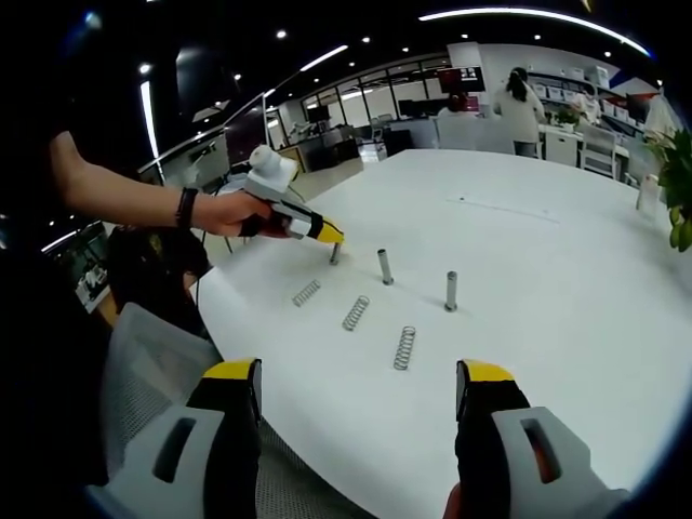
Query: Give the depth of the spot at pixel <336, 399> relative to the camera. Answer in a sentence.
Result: The distance from the camera to the spot at pixel <336, 399> comes out to 21.7 cm.
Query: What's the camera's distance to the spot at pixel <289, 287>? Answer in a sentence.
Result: From the viewpoint of this photo, the spot at pixel <289, 287> is 39.9 cm away.
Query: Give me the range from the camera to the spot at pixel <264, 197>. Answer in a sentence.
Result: The range from the camera to the spot at pixel <264, 197> is 30.7 cm.
